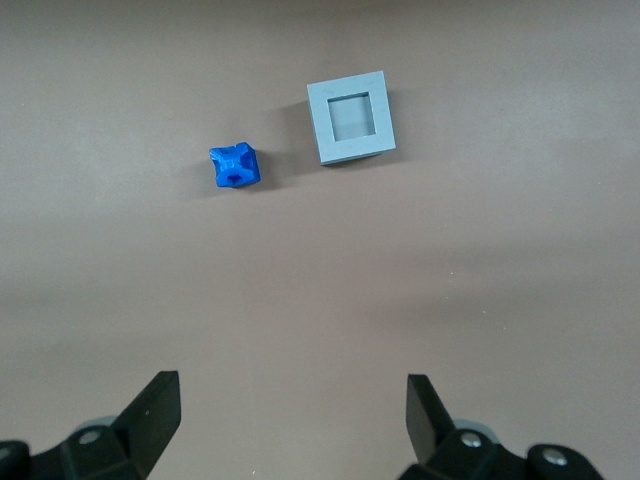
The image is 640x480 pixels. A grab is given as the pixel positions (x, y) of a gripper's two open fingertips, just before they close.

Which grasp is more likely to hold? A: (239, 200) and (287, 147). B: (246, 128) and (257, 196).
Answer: B

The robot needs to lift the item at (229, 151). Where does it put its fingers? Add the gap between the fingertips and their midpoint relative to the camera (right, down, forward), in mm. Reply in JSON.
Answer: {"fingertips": [[209, 170], [262, 161]], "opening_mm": 66, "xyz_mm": [-109, -92, 473]}

